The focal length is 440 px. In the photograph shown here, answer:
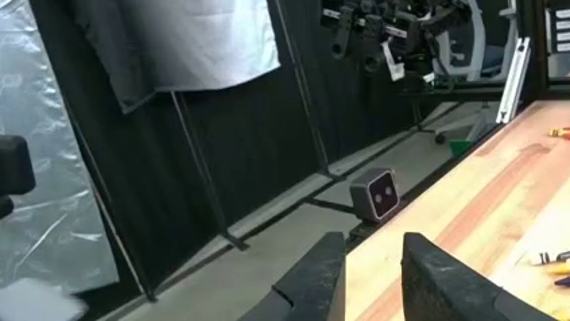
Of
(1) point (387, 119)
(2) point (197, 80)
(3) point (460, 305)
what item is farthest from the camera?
(1) point (387, 119)

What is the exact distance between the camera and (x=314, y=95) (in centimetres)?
241.5

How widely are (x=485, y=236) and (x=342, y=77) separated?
2.23 metres

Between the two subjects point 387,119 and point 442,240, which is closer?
point 442,240

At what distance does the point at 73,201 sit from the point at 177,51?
695mm

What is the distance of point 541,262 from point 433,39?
1.710 ft

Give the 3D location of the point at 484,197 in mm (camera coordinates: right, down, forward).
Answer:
(218, 40, 455)

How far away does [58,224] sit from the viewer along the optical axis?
1.52 m

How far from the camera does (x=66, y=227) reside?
5.071ft

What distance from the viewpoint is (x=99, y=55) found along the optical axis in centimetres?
175.1

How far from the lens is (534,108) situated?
0.69m

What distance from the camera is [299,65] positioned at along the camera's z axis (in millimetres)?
2337

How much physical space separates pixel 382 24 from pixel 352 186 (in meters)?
0.32

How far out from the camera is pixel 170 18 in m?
1.79

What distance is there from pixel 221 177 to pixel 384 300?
5.936 ft

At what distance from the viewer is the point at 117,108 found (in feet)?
5.93

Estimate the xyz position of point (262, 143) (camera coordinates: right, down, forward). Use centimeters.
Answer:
(-10.6, -8.2, 223.7)

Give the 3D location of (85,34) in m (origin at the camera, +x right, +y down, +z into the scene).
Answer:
(-0.718, -0.457, 1.722)

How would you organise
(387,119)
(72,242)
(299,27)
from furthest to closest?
(387,119), (299,27), (72,242)

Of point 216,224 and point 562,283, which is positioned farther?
point 216,224

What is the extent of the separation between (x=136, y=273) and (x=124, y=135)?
56.4 cm

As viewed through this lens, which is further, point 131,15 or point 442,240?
point 131,15

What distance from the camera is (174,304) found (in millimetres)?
1831
